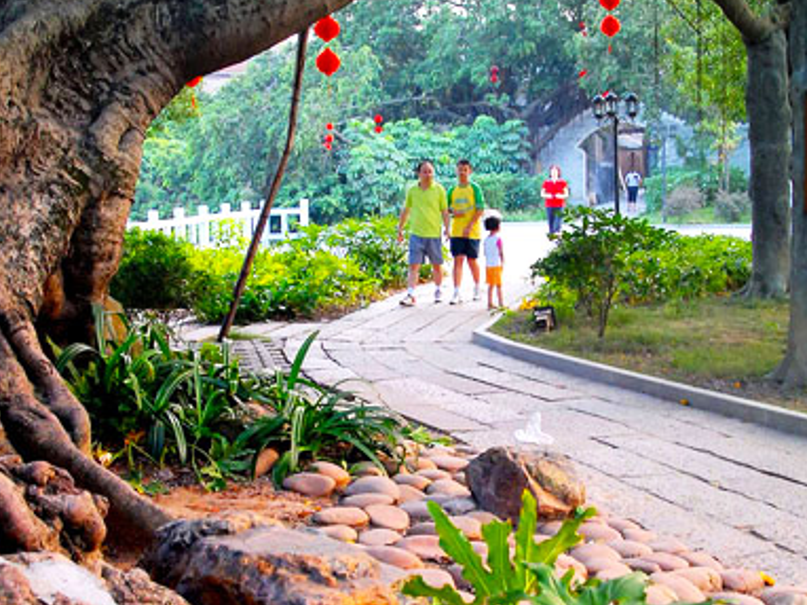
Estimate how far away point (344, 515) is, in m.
4.875
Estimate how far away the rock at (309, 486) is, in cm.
532.8
